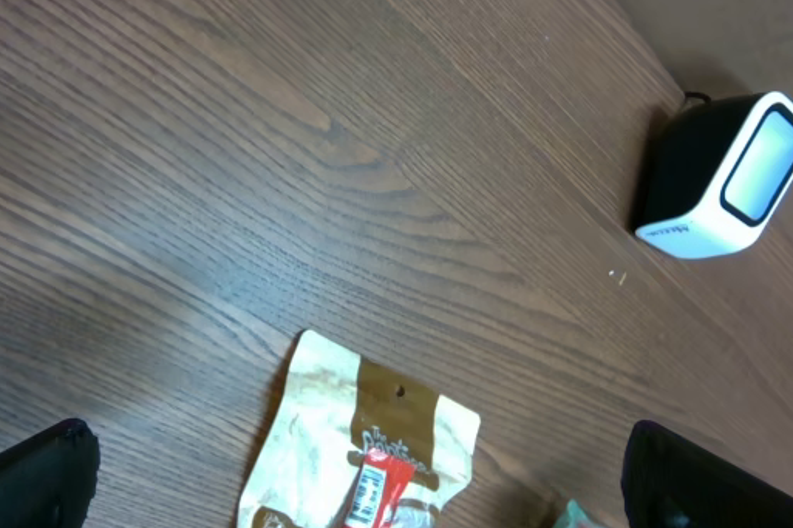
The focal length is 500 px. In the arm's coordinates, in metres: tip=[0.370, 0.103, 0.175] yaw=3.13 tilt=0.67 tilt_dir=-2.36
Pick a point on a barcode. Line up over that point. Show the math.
Barcode: pixel (364, 508)
Where the gripper would land: (177, 334)
Gap right in the picture ~ 0.090 m
Gap up in the picture ~ -0.095 m
Picture right, in the arm's axes = (cos(yaw), sin(yaw)) = (cos(3.13), sin(3.13)) = (-1.000, 0.012)
Picture up, in the arm's axes = (-sin(yaw), cos(yaw)) = (-0.012, -1.000)
Move = gap right * picture right + gap up * picture up = 0.090 * (-1.000, 0.012) + (-0.095) * (-0.012, -1.000) = (-0.089, 0.096) m
New position = tip + move = (0.370, 0.103) + (-0.089, 0.096) = (0.281, 0.199) m
Distance to move = sqrt((-0.089)**2 + 0.096**2) = 0.131 m
Lined up before moving (within 0.02 m)? 0.131 >= 0.02, so no
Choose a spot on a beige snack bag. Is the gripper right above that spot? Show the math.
Beige snack bag: pixel (357, 408)
Where the gripper would land: (177, 334)
Gap right in the picture ~ 0.096 m
Gap up in the picture ~ -0.046 m
Picture right, in the arm's axes = (cos(yaw), sin(yaw)) = (cos(3.13), sin(3.13)) = (-1.000, 0.012)
Picture up, in the arm's axes = (-sin(yaw), cos(yaw)) = (-0.012, -1.000)
Move = gap right * picture right + gap up * picture up = 0.096 * (-1.000, 0.012) + (-0.046) * (-0.012, -1.000) = (-0.095, 0.047) m
New position = tip + move = (0.370, 0.103) + (-0.095, 0.047) = (0.275, 0.150) m
Distance to move = sqrt((-0.095)**2 + 0.047**2) = 0.106 m
Lined up (within 0.02 m)? 0.106 >= 0.02, so no
